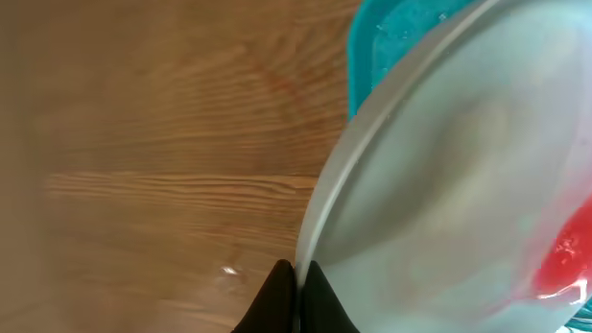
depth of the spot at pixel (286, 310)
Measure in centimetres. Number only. 6.5
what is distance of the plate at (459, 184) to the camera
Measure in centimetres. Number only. 10.1
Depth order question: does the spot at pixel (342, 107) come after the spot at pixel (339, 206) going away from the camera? yes
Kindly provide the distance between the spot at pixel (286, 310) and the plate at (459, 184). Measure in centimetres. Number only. 7.0
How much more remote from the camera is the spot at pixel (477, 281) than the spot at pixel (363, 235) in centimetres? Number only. 2.8
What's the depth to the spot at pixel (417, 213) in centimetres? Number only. 10.1
